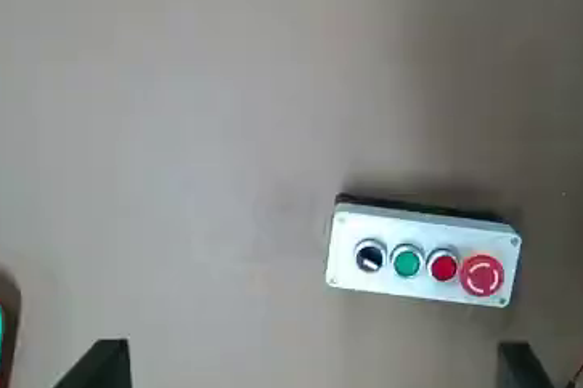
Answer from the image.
the emergency-stop button at [482, 276] est. width:
3.8 cm
range the green button at [407, 260] to the emergency-stop button at [482, 276]:
6.7 cm
lens-to-emergency-stop button at [482, 276] distance:
54.6 cm
